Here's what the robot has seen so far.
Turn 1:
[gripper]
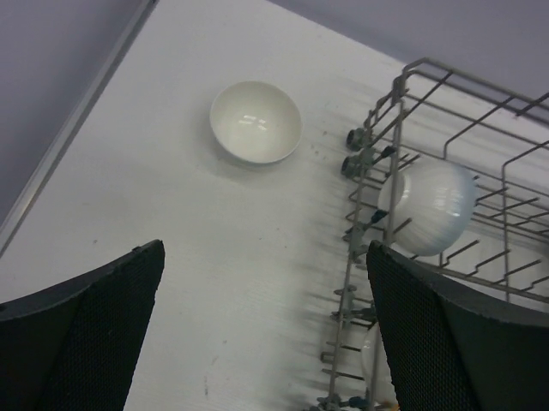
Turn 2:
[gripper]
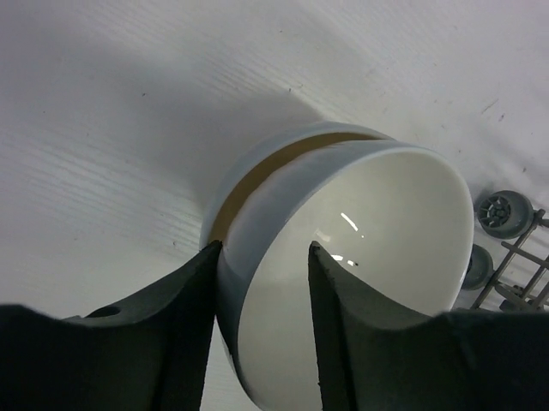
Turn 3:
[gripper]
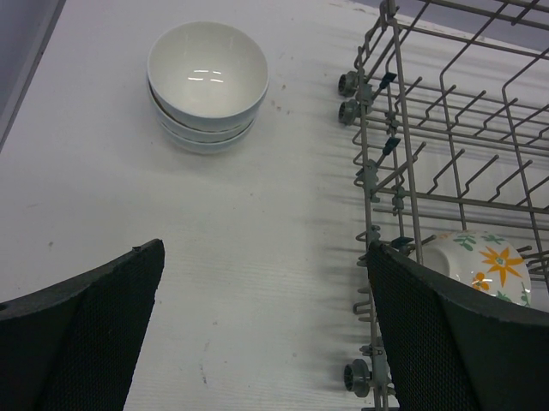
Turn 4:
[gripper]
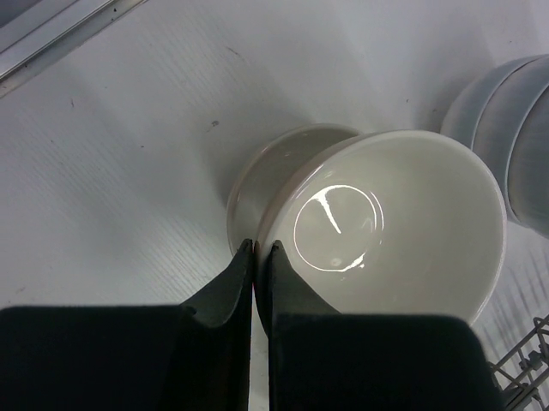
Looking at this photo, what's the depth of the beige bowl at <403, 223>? approx. 0.181 metres
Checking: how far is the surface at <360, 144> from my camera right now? approx. 0.128 metres
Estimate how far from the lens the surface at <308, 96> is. approx. 0.245 metres
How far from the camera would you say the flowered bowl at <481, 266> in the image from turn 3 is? approx. 0.275 metres
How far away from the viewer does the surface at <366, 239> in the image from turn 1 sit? approx. 0.467 metres
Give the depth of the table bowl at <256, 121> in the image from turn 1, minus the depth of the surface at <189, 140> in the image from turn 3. 0.135 metres
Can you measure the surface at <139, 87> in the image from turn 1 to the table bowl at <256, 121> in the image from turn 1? approx. 0.168 metres
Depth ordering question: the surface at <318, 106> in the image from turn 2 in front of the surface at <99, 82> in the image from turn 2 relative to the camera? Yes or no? no
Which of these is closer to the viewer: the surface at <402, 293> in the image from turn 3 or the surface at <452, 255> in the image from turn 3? the surface at <402, 293> in the image from turn 3
